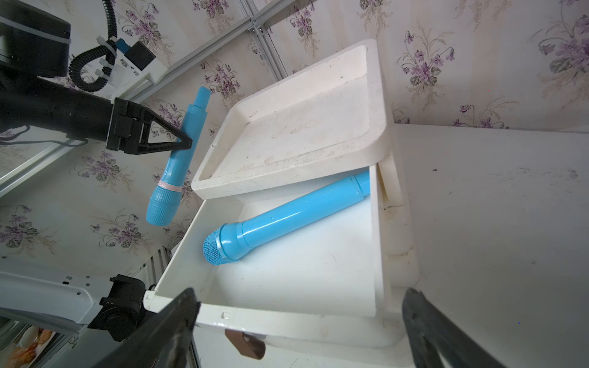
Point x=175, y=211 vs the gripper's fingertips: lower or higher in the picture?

higher

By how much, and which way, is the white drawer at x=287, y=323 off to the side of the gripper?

left: 0.7 cm

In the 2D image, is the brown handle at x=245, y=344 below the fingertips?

yes

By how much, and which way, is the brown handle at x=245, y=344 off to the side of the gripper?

left: 4.2 cm

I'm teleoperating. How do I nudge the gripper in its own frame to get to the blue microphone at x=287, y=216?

left: 1.3 cm; down: 6.0 cm; forward: 14.7 cm

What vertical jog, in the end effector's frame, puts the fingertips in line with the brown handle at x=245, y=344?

down: 9.6 cm

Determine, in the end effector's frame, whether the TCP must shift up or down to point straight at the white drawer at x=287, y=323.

down

